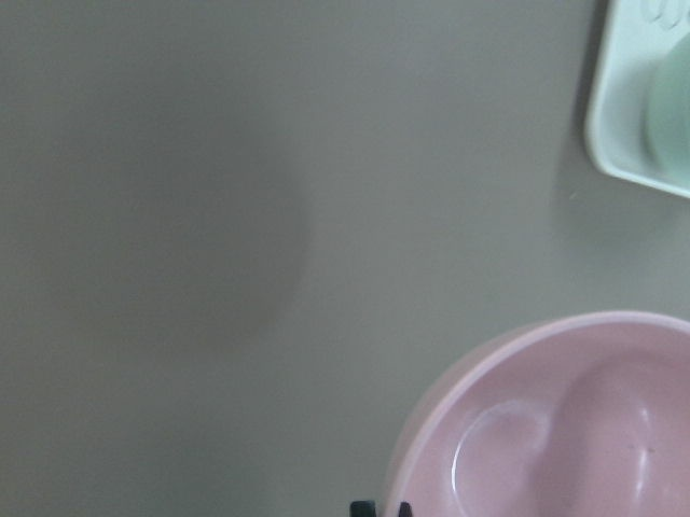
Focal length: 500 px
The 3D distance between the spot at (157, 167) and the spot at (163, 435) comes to 0.15 m.
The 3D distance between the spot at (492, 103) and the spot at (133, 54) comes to 0.22 m.
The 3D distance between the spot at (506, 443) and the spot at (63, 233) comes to 0.23 m.
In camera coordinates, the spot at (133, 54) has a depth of 0.26 m.
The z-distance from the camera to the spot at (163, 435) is 0.28 m.
